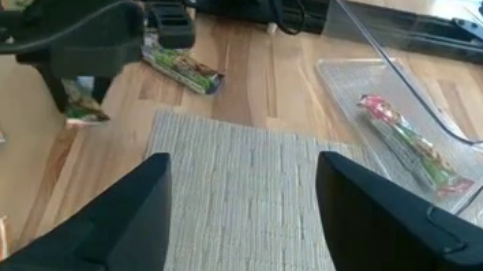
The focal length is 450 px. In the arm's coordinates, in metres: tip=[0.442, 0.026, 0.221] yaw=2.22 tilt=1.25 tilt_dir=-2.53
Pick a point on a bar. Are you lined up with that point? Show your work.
Bar: pixel (83, 106)
Where the gripper would land if lowered straight down: below the picture
Gap right in the picture ~ -0.093 m
Gap up in the picture ~ 0.222 m
Picture right, in the arm's axes = (cos(yaw), sin(yaw)) = (cos(2.22), sin(2.22)) = (-0.605, 0.797)
Picture up, in the arm's axes = (-sin(yaw), cos(yaw)) = (-0.797, -0.605)
Move = gap right * picture right + gap up * picture up = -0.093 * (-0.605, 0.797) + 0.222 * (-0.797, -0.605) = (-0.121, -0.208) m
New position = tip + move = (0.442, 0.026) + (-0.121, -0.208) = (0.321, -0.182) m
Length of the move = sqrt((-0.121)**2 + (-0.208)**2) = 0.241 m
Lined up (within 0.02 m)? 0.241 >= 0.02, so no
